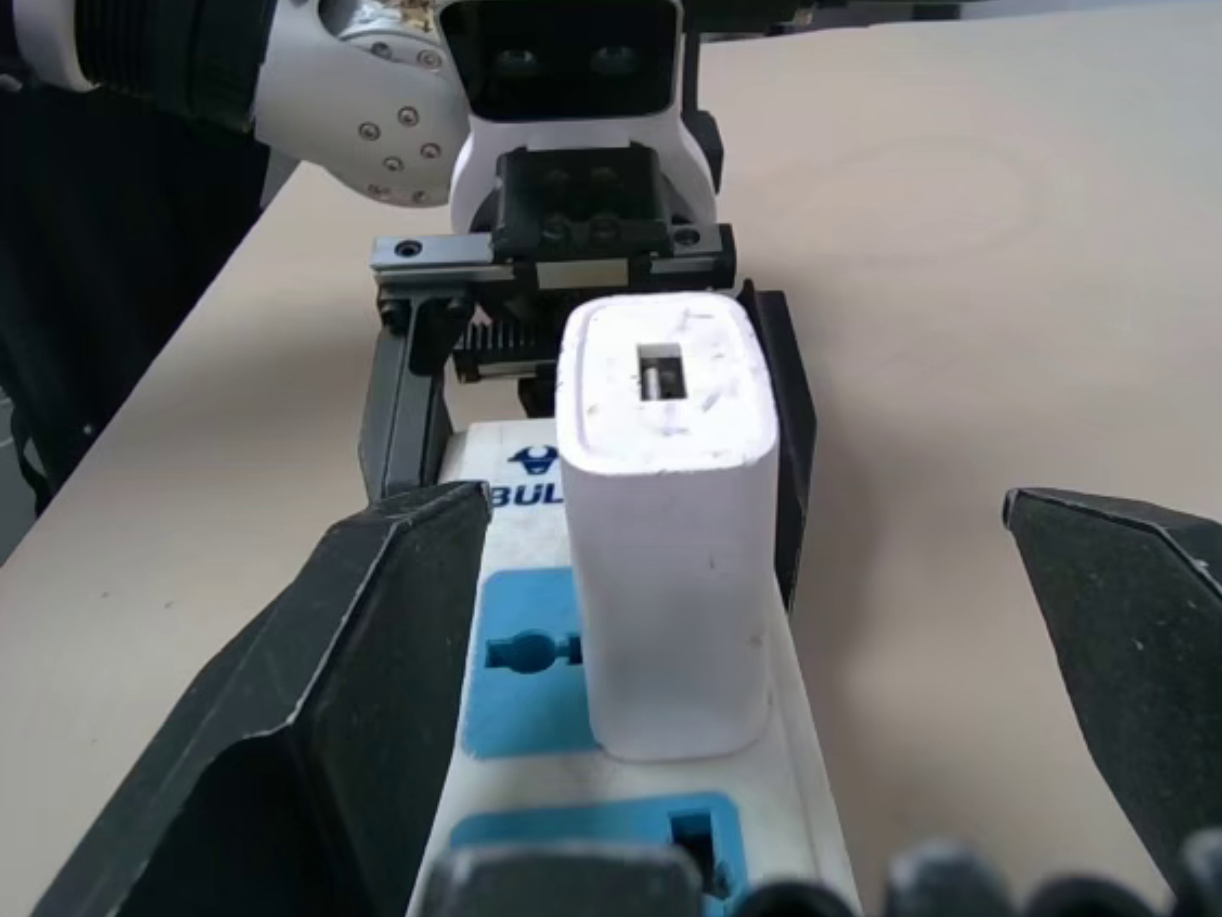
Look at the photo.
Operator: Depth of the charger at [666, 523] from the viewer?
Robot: 10 cm
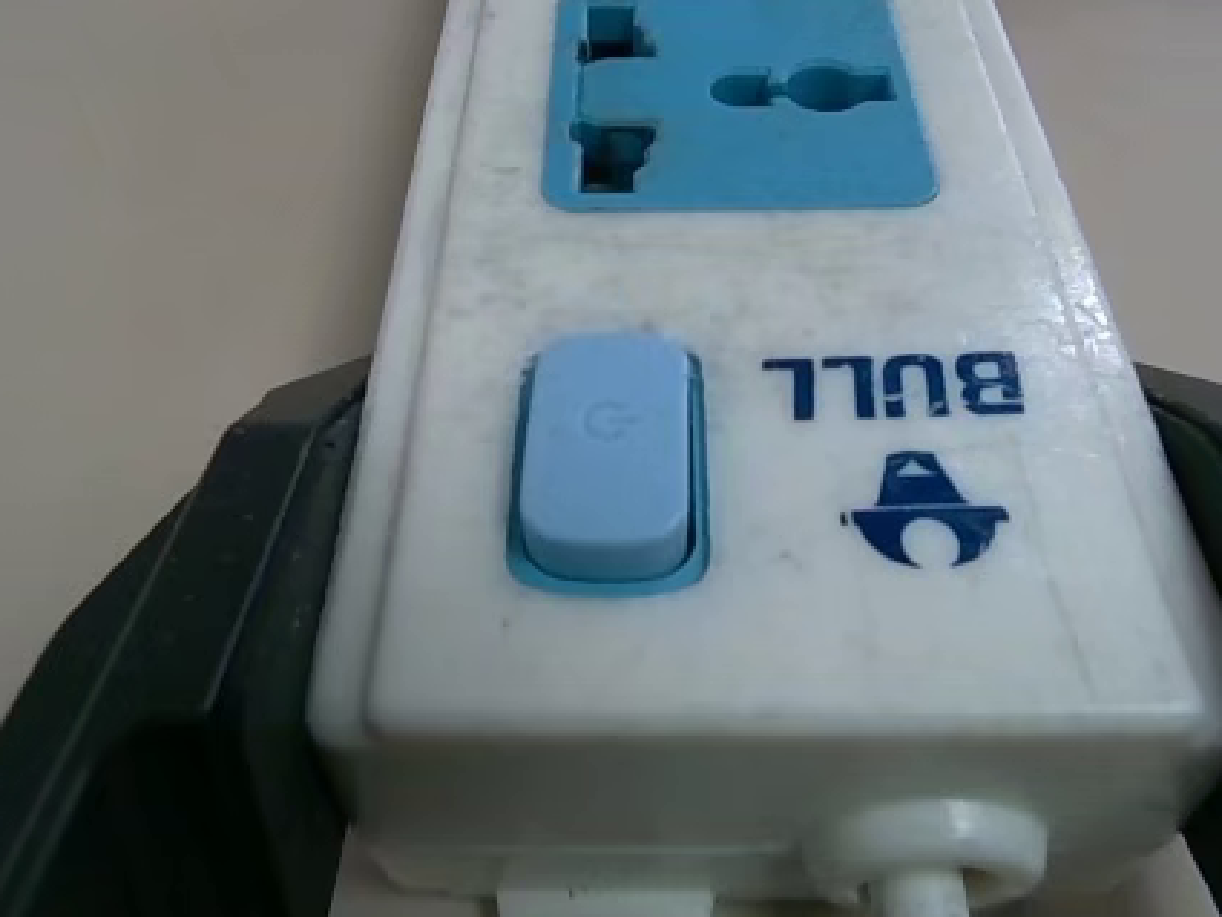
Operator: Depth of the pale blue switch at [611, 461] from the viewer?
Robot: 7 cm
